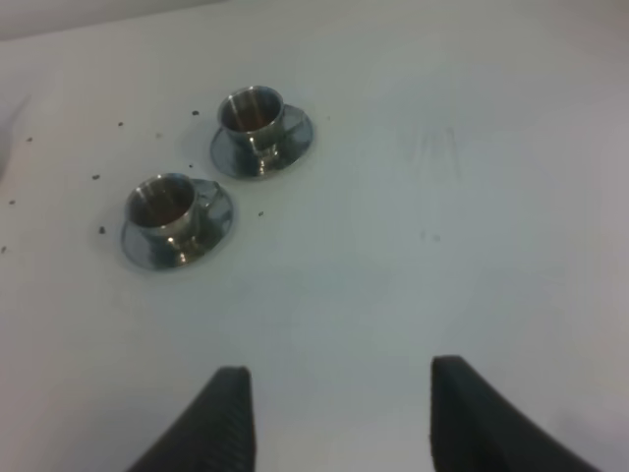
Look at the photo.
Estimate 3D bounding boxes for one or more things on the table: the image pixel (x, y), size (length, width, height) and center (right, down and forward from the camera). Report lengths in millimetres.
metal saucer: [217, 209], [96, 66, 20], [-112, -4, 499] mm

